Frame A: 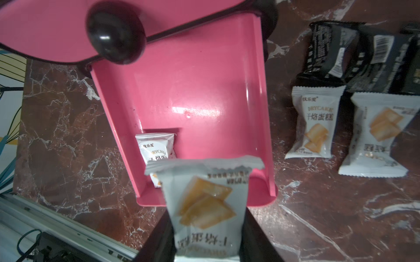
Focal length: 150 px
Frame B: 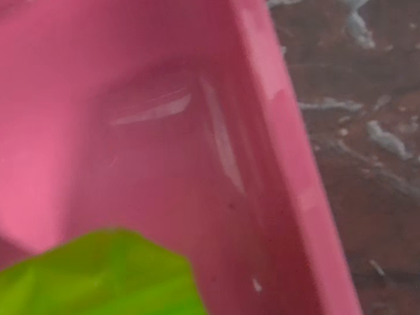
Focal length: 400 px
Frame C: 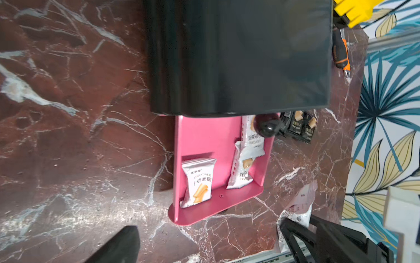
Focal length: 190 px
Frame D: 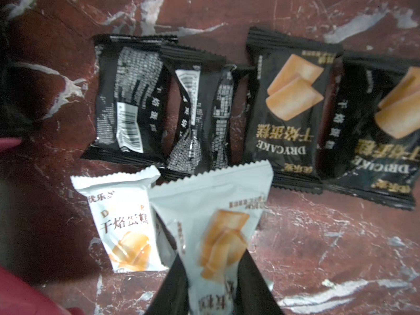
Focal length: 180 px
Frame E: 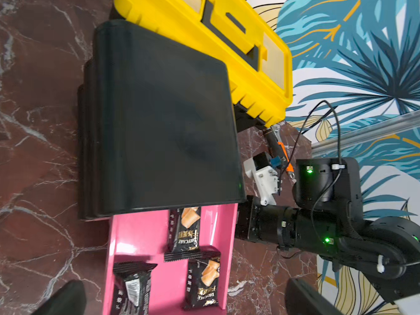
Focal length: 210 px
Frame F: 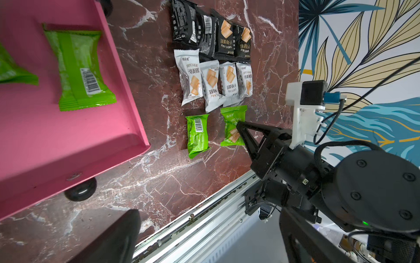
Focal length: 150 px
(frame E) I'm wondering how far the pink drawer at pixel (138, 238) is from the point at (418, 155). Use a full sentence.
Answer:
Between the point at (418, 155) and the pink drawer at pixel (138, 238), the distance is 82.1 cm.
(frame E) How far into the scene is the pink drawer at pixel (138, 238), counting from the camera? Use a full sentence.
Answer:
The depth of the pink drawer at pixel (138, 238) is 23.6 cm.
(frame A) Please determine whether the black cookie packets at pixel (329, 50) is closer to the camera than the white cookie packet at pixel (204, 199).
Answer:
no
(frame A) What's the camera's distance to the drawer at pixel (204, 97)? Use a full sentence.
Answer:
The distance from the camera to the drawer at pixel (204, 97) is 17.0 cm.
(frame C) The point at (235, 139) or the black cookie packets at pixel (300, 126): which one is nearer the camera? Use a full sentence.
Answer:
Of the point at (235, 139) and the black cookie packets at pixel (300, 126), the lower depth value goes to the point at (235, 139).
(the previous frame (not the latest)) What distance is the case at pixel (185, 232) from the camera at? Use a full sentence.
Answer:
Measured from the camera, the case at pixel (185, 232) is 26.3 cm away.
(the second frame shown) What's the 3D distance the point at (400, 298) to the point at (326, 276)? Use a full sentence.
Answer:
The 3D distance between the point at (400, 298) and the point at (326, 276) comes to 5.1 cm.
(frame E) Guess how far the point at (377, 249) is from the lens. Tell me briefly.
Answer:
The depth at the point at (377, 249) is 24.0 cm.
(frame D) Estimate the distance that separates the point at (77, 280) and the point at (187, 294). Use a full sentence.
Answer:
The distance from the point at (77, 280) to the point at (187, 294) is 15.4 cm.
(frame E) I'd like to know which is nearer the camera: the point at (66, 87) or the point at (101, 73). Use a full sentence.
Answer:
Comparing how far the point at (66, 87) and the point at (101, 73) are from the camera, the nearer is the point at (101, 73).
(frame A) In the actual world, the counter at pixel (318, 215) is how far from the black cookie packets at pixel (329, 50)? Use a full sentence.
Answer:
As the crow flies, the counter at pixel (318, 215) to the black cookie packets at pixel (329, 50) is 18.5 cm.
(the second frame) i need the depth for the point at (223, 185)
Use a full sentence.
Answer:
The point at (223, 185) lies at roughly 10.3 cm from the camera.
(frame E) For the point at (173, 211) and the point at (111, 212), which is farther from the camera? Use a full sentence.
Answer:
Between the point at (173, 211) and the point at (111, 212), the one lying at greater depth is the point at (173, 211).
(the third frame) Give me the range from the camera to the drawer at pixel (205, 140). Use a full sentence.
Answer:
The distance between the lens and the drawer at pixel (205, 140) is 28.2 cm.
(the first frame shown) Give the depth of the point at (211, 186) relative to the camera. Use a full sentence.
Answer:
Seen from the camera, the point at (211, 186) lies at a depth of 6.9 cm.
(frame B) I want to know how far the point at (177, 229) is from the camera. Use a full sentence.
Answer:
The distance between the lens and the point at (177, 229) is 10.2 cm.
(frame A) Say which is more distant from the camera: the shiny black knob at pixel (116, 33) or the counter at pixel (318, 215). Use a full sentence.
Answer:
Out of the shiny black knob at pixel (116, 33) and the counter at pixel (318, 215), the one further from the camera is the counter.
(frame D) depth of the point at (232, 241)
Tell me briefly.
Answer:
The point at (232, 241) is at a depth of 7.5 cm.
